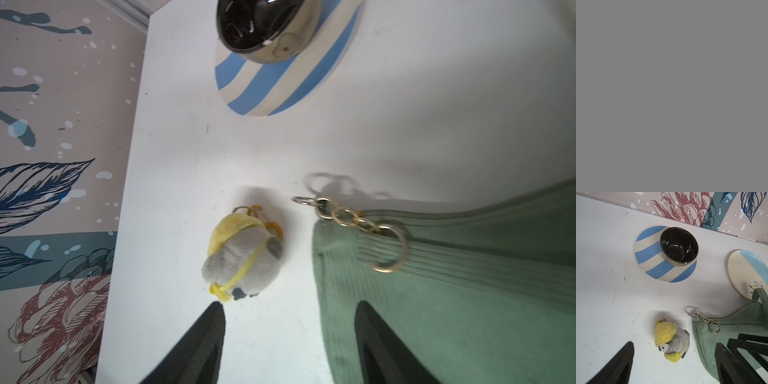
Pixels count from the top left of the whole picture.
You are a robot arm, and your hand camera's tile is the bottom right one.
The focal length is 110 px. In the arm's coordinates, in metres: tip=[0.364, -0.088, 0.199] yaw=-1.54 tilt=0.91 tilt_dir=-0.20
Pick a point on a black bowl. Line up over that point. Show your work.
Black bowl: pixel (679, 245)
Going straight down, the gripper lands at: (656, 340)
Error right in the picture ≈ 0.056 m
Error up in the picture ≈ 0.251 m
Picture right, in the arm's axes = (cos(yaw), sin(yaw)) = (cos(-1.54), sin(-1.54)) = (0.031, -1.000)
Picture up, in the arm's axes = (-sin(yaw), cos(yaw)) = (1.000, 0.031)
Move = error right * picture right + error up * picture up = 0.056 * (0.031, -1.000) + 0.251 * (1.000, 0.031) = (0.253, -0.048) m
Goal = tip + move = (0.364, -0.088) + (0.253, -0.048) = (0.617, -0.136) m
Distance to move = sqrt(0.253^2 + (-0.048)^2) = 0.258 m
Lined up to begin with (within 0.02 m)? 0.258 >= 0.02, so no
